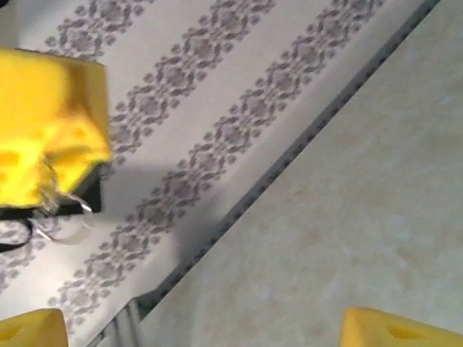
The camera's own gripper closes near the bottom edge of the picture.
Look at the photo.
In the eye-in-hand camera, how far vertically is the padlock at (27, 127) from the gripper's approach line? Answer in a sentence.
Relative to where the jaws point in the wrist view, the padlock at (27, 127) is 0.9 in up.
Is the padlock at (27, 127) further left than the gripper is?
yes
